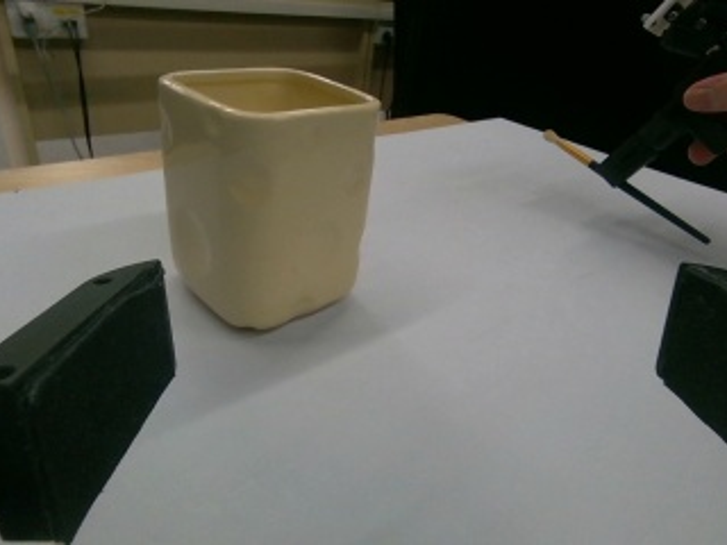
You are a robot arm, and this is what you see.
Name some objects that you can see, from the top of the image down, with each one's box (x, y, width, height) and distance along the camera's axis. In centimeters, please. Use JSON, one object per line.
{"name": "white power socket", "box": [373, 23, 20, 22], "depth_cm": 189.2}
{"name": "cream ceramic cup", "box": [159, 68, 220, 261], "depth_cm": 20.1}

